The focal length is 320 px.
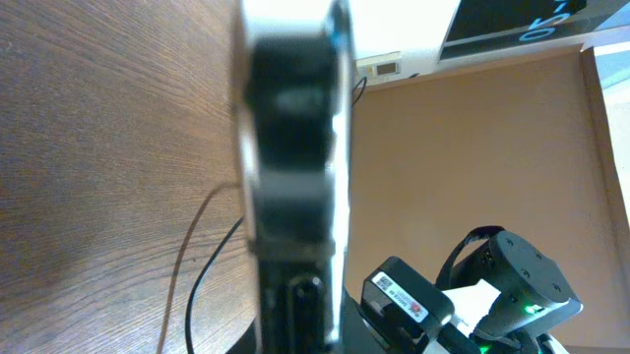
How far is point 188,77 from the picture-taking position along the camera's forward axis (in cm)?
34.9

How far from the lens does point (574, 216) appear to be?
0.873 m

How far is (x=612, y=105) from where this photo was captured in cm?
87.5

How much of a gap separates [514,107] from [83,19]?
1041mm

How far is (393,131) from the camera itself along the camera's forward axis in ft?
3.328

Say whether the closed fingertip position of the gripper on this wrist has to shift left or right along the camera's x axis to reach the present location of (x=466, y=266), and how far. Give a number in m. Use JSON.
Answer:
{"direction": "right", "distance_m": 0.110}

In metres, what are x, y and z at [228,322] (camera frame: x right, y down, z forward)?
(-0.098, 0.163, 0.358)

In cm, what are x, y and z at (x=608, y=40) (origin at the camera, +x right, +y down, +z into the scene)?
(84.0, -39.2, 90.7)

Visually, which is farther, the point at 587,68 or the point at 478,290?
the point at 587,68

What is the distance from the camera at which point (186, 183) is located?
31.9 cm

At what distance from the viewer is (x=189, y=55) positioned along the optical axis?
355 mm

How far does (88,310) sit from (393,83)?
99.9cm

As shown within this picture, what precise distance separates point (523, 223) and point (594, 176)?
0.224 metres

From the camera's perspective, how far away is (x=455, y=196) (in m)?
0.950

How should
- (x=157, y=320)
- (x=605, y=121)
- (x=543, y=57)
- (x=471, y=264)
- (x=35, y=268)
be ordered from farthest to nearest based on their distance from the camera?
(x=543, y=57) > (x=605, y=121) > (x=157, y=320) > (x=471, y=264) > (x=35, y=268)

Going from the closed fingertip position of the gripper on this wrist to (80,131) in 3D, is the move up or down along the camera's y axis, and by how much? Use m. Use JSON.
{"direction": "up", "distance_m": 0.065}

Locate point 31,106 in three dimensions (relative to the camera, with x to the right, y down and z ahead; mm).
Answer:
(-167, -42, 186)

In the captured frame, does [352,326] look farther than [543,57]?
No

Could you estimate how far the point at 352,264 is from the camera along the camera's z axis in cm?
100.4

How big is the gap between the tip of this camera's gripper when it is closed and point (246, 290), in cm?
34.4

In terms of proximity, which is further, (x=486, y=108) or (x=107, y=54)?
(x=486, y=108)

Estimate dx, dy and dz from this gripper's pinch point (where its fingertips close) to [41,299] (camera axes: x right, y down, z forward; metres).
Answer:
(-0.152, 0.034, 0.081)

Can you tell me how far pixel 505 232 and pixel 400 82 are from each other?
877mm

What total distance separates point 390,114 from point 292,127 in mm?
1021

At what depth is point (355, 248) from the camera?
1005mm

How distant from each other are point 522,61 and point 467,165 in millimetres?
354

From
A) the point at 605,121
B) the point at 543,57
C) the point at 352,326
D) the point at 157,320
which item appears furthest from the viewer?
the point at 543,57
